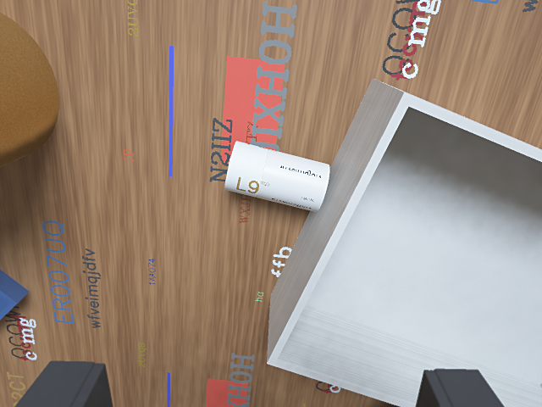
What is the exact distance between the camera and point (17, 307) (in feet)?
0.854

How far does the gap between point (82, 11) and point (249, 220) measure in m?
0.136

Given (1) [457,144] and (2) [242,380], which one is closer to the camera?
(1) [457,144]

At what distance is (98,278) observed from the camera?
0.818 feet

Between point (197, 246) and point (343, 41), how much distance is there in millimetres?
140

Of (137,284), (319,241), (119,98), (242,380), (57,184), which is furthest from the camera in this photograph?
(242,380)

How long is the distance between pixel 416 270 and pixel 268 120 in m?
0.125

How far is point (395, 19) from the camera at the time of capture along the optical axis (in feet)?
0.611

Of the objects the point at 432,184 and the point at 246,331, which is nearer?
the point at 432,184

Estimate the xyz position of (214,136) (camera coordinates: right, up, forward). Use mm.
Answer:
(-30, 36, 211)

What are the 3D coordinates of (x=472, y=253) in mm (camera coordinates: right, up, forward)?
(118, -30, 230)

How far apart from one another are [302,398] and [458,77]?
0.234 metres

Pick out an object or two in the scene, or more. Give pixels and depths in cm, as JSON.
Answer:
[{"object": "battery", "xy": [277, 176], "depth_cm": 19.2}, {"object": "bin", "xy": [417, 259], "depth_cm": 23.3}]

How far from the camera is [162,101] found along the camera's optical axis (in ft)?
0.672

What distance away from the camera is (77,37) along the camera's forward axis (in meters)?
0.194

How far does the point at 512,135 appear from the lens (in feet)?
0.674

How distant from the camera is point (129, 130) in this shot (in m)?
0.211

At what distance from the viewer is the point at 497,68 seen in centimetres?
19.3
